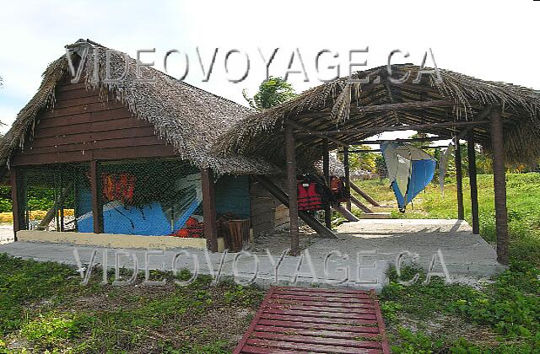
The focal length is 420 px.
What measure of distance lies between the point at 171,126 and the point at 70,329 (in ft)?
12.7

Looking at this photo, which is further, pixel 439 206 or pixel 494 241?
pixel 439 206

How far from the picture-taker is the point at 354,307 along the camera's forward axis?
459 cm

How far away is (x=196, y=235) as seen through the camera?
8.41 meters

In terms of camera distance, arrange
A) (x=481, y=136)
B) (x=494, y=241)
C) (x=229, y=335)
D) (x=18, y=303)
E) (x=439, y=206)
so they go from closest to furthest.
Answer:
(x=229, y=335), (x=18, y=303), (x=494, y=241), (x=481, y=136), (x=439, y=206)

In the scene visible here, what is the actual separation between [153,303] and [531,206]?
38.1ft

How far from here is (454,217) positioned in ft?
38.5

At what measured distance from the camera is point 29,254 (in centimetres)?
807

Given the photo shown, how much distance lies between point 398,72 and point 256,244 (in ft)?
13.9

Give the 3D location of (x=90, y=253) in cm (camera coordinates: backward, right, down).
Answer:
(-801, -343, 146)

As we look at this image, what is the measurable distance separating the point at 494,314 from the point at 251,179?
18.9 feet

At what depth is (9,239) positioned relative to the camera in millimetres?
10859

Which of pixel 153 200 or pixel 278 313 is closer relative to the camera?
pixel 278 313

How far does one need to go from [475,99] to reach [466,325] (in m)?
3.05

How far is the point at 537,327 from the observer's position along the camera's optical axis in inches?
150

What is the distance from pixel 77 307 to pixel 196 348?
2064 millimetres

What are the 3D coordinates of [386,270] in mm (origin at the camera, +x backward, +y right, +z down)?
(-5867, 1639, 1307)

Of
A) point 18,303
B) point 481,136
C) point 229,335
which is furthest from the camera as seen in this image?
point 481,136

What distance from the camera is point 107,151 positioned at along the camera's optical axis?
836cm

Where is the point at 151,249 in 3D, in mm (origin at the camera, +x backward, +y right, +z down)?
(-7938, -2249, 1369)

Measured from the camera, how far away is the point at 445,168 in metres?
9.21

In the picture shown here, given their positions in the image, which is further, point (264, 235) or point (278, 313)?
point (264, 235)

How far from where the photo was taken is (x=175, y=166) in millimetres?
8828
